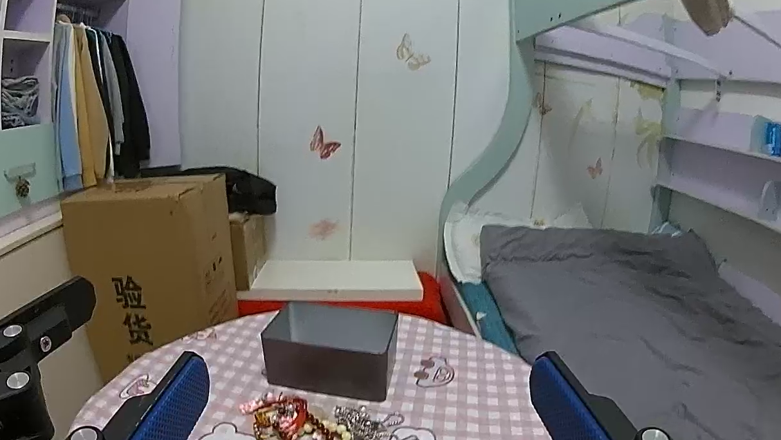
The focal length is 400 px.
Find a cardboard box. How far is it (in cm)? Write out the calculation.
Position in the image: (246, 227)
Opposite edges: (246, 214), (250, 286)
Span in pixels = sqrt((250 - 246)^2 + (286 - 214)^2) = 72 px
Actual span ≈ 26.4 cm
Distance = focal length * actual span / span in pixels = 400 * 26.4 / 72 = 146.7 cm
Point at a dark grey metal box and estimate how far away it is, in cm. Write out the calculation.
Position in the image: (321, 348)
Opposite edges: (261, 341), (394, 358)
Span in pixels = sqrt((394 - 261)^2 + (358 - 341)^2) = 134 px
Actual span ≈ 14.5 cm
Distance = focal length * actual span / span in pixels = 400 * 14.5 / 134 = 43.3 cm
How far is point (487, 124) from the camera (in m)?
1.54
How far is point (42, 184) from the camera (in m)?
0.90
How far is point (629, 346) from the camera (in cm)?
81.6
